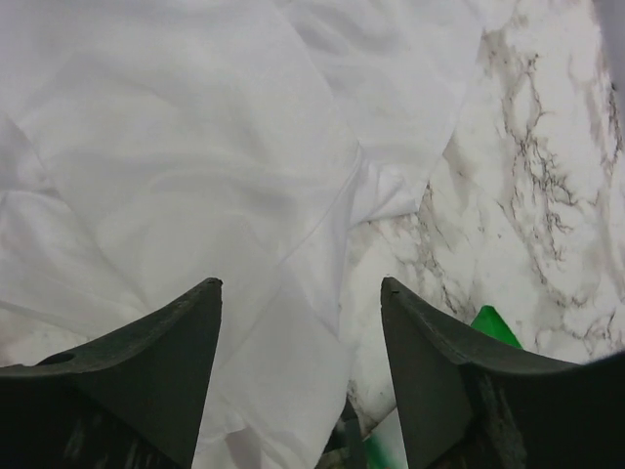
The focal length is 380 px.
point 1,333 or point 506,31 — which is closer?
point 1,333

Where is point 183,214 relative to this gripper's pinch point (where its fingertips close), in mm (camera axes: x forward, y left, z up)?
(95, 78, 34)

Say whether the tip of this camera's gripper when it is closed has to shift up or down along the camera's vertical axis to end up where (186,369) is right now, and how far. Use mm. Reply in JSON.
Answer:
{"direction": "down", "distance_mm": 18}

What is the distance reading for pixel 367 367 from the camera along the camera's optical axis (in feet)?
1.108

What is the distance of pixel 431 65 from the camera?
0.329 metres

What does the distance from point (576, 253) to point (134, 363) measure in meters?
0.427

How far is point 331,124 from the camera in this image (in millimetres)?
271

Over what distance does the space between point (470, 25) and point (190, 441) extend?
1.229 ft

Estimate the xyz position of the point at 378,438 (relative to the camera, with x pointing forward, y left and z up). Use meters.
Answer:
(0.305, -0.051, -0.162)

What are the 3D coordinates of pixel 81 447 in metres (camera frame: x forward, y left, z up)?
(0.064, 0.039, -0.036)

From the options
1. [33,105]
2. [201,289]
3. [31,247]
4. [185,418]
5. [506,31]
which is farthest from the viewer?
[506,31]

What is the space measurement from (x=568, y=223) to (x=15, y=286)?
476 mm

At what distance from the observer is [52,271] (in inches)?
10.59

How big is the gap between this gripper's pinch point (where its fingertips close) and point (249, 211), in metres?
0.121

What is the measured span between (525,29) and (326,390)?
0.359 meters

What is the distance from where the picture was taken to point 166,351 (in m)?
0.094

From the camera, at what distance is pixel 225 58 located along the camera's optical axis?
9.63 inches

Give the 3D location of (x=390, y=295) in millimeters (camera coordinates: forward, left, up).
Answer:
(131, -25, -20)

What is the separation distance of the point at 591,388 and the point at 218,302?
0.122 metres

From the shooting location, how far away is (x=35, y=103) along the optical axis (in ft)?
0.731

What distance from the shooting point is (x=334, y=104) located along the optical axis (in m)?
0.268

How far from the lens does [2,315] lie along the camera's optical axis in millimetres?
270

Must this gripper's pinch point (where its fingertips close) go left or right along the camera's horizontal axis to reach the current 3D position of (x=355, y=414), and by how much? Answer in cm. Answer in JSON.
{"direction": "right", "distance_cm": 3.3}

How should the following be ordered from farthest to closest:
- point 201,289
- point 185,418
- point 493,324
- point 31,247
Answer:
1. point 493,324
2. point 31,247
3. point 201,289
4. point 185,418

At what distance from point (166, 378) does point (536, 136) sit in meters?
0.385

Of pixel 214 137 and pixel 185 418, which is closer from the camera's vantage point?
pixel 185 418

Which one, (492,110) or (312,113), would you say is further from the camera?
(492,110)
